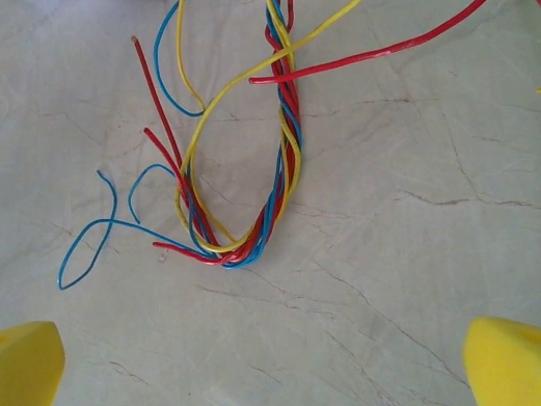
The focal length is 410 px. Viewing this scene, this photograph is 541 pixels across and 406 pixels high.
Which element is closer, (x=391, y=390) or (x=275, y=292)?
(x=391, y=390)

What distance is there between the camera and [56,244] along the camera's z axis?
0.949 ft

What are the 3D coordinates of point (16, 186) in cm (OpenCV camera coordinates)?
(-21.0, -1.4, 32.6)

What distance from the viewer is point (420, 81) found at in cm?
19.6

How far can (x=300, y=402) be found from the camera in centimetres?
19.1

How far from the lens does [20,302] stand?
11.57 inches

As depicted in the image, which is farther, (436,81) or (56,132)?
(56,132)

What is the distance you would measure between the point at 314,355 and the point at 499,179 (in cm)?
11.3

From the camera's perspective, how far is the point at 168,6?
0.29 metres

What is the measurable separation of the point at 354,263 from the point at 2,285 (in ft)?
0.90

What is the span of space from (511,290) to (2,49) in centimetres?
46.1

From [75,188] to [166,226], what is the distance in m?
0.10

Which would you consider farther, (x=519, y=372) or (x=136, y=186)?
(x=136, y=186)

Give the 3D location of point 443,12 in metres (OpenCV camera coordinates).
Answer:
(0.084, -0.092, 0.197)

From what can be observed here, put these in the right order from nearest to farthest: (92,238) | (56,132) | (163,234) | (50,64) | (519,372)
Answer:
(519,372)
(163,234)
(92,238)
(56,132)
(50,64)

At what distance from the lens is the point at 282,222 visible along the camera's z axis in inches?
8.38

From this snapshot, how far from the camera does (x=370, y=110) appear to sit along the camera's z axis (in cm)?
20.4

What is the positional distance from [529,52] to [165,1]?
0.23 m

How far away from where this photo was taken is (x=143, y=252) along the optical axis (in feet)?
0.82

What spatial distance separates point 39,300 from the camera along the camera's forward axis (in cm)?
28.5

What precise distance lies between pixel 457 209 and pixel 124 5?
11.23 inches

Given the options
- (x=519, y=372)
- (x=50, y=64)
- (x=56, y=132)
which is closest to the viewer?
(x=519, y=372)

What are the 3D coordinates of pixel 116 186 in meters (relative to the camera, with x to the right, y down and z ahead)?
(-0.105, -0.011, 0.273)
